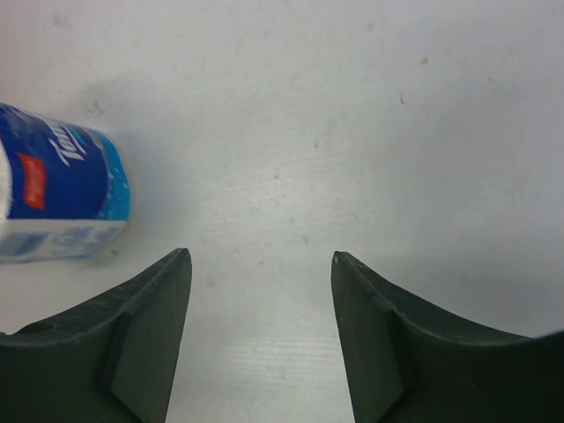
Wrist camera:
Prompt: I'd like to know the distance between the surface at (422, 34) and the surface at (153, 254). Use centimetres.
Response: 26 cm

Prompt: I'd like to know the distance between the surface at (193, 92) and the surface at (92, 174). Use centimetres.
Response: 10 cm

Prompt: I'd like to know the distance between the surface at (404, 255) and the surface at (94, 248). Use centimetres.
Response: 24 cm

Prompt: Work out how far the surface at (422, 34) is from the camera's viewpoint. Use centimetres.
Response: 26 cm

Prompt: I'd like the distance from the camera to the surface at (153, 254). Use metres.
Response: 0.31 m

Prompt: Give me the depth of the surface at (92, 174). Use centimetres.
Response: 27 cm

